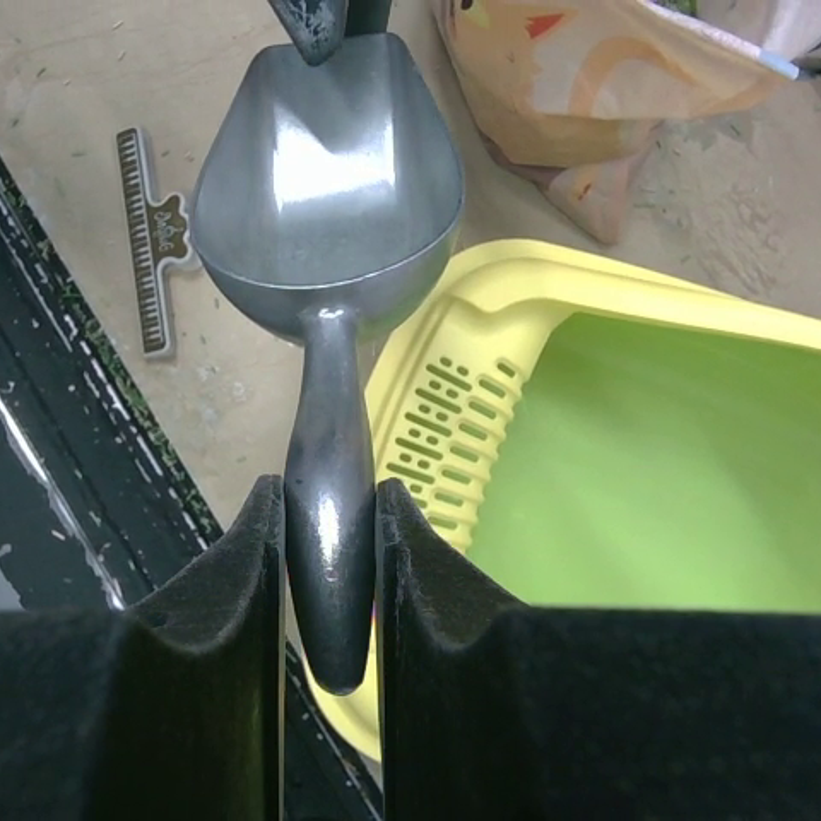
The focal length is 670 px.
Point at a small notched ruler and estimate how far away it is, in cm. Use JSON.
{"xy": [154, 223], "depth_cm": 41.5}
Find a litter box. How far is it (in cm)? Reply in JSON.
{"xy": [630, 437], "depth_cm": 42.4}
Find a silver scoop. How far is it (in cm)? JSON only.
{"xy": [325, 212], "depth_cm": 17.8}
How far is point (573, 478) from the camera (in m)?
0.421
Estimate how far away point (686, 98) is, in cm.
29.9
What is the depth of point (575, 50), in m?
0.314
